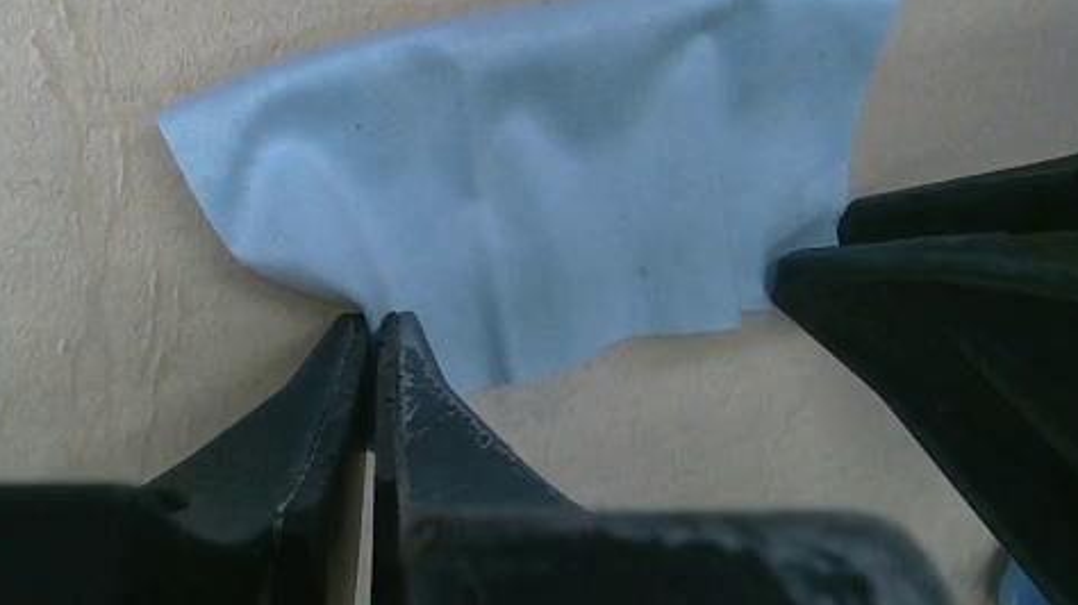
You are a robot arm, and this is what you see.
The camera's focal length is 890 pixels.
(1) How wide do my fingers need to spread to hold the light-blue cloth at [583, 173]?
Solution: 6.7 centimeters
